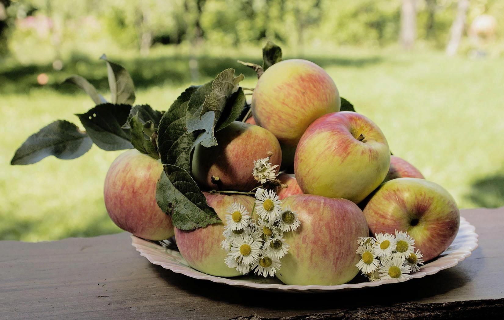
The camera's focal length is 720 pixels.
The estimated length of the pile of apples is 261 mm.
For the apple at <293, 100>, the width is 63 mm.
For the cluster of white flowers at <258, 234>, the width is 61 mm.
